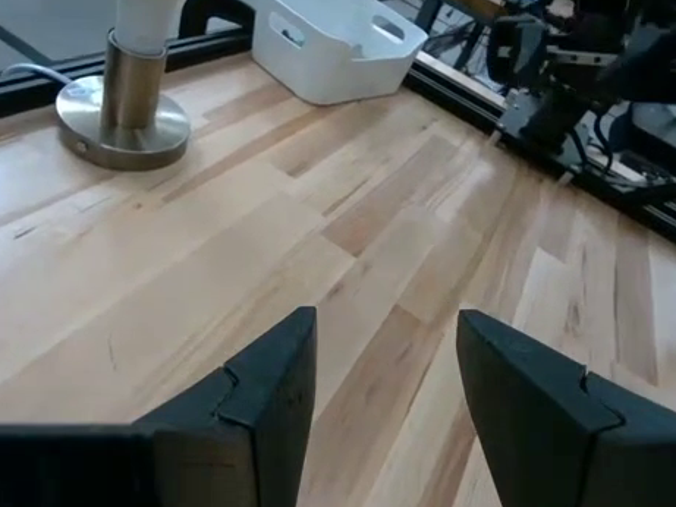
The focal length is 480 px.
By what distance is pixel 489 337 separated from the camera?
0.087 metres

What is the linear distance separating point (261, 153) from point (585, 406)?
0.408 metres

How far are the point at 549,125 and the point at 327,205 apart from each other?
37.0 cm

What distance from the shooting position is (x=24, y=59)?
185.6 cm

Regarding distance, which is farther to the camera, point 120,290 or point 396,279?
point 396,279

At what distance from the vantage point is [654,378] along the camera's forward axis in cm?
39.7

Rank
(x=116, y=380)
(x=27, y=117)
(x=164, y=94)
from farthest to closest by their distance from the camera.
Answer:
(x=164, y=94) > (x=27, y=117) > (x=116, y=380)

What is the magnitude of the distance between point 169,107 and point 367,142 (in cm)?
21.2

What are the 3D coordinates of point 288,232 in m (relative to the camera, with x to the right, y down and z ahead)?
(-0.039, -0.017, 0.375)

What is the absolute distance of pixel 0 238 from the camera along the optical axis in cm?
28.3

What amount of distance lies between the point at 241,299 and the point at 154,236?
0.248 ft

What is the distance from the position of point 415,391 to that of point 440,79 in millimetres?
539

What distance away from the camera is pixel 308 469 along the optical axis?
0.811 ft

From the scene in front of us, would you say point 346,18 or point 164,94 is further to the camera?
point 346,18

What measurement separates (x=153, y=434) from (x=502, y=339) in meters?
0.067

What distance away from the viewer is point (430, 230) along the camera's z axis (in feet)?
1.459

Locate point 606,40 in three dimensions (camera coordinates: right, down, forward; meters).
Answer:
(0.244, -0.194, 0.425)

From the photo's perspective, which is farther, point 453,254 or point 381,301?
point 453,254

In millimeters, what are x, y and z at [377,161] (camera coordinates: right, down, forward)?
(42, -97, 502)

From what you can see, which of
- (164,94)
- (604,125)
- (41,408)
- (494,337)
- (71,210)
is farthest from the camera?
(604,125)

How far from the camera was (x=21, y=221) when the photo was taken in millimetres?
297

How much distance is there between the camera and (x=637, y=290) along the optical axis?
0.491m

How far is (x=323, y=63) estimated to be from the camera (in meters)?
0.507
